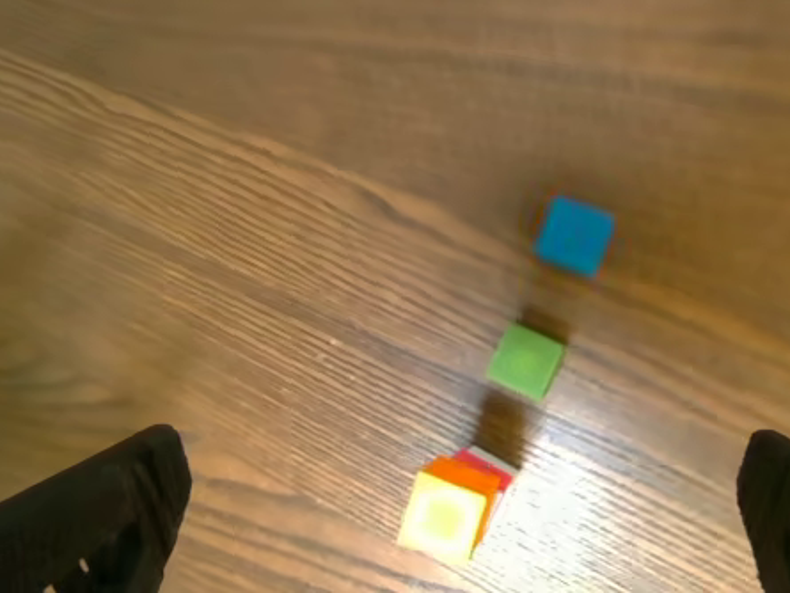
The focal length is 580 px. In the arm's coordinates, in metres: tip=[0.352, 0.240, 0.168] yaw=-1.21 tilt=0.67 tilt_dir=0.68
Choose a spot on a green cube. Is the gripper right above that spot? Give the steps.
Green cube: pixel (526, 361)
Spot straight below the gripper: (555, 397)
Gap right in the picture: about -0.010 m
Gap up in the picture: about 0.017 m
Picture right, in the arm's axes = (cos(yaw), sin(yaw)) = (cos(-1.21), sin(-1.21)) = (0.353, -0.936)
Picture up, in the arm's axes = (-sin(yaw), cos(yaw)) = (0.936, 0.353)
Move = gap right * picture right + gap up * picture up = -0.010 * (0.353, -0.936) + 0.017 * (0.936, 0.353) = (0.012, 0.015) m
Target = tip + move = (0.352, 0.240) + (0.012, 0.015) = (0.364, 0.255) m
Length of the move = sqrt(0.012^2 + 0.015^2) = 0.019 m
Lined up (within 0.02 m)? 0.019 < 0.02, so yes
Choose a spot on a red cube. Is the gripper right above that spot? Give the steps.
Red cube: pixel (494, 469)
Spot straight below the gripper: (555, 397)
Gap right in the picture: about -0.021 m
Gap up in the picture: about -0.028 m
Picture right, in the arm's axes = (cos(yaw), sin(yaw)) = (cos(-1.21), sin(-1.21)) = (0.353, -0.936)
Picture up, in the arm's axes = (-sin(yaw), cos(yaw)) = (0.936, 0.353)
Move = gap right * picture right + gap up * picture up = -0.021 * (0.353, -0.936) + (-0.028) * (0.936, 0.353) = (-0.034, 0.010) m
Target = tip + move = (0.352, 0.240) + (-0.034, 0.010) = (0.318, 0.250) m
Length of the move = sqrt((-0.034)^2 + 0.010^2) = 0.035 m
Lined up (within 0.02 m)? 0.035 >= 0.02, so no
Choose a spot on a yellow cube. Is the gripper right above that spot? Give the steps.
Yellow cube: pixel (442, 512)
Spot straight below the gripper: (555, 397)
Gap right in the picture: about -0.032 m
Gap up in the picture: about -0.038 m
Picture right, in the arm's axes = (cos(yaw), sin(yaw)) = (cos(-1.21), sin(-1.21)) = (0.353, -0.936)
Picture up, in the arm's axes = (-sin(yaw), cos(yaw)) = (0.936, 0.353)
Move = gap right * picture right + gap up * picture up = -0.032 * (0.353, -0.936) + (-0.038) * (0.936, 0.353) = (-0.047, 0.017) m
Target = tip + move = (0.352, 0.240) + (-0.047, 0.017) = (0.305, 0.257) m
Length of the move = sqrt((-0.047)^2 + 0.017^2) = 0.050 m
Lined up (within 0.02 m)? 0.050 >= 0.02, so no
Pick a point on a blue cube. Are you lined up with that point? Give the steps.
Blue cube: pixel (574, 235)
Spot straight below the gripper: (555, 397)
Gap right in the picture: about 0.011 m
Gap up in the picture: about 0.072 m
Picture right, in the arm's axes = (cos(yaw), sin(yaw)) = (cos(-1.21), sin(-1.21)) = (0.353, -0.936)
Picture up, in the arm's axes = (-sin(yaw), cos(yaw)) = (0.936, 0.353)
Move = gap right * picture right + gap up * picture up = 0.011 * (0.353, -0.936) + 0.072 * (0.936, 0.353) = (0.071, 0.015) m
Target = tip + move = (0.352, 0.240) + (0.071, 0.015) = (0.423, 0.255) m
Length of the move = sqrt(0.071^2 + 0.015^2) = 0.073 m
Lined up (within 0.02 m)? 0.073 >= 0.02, so no
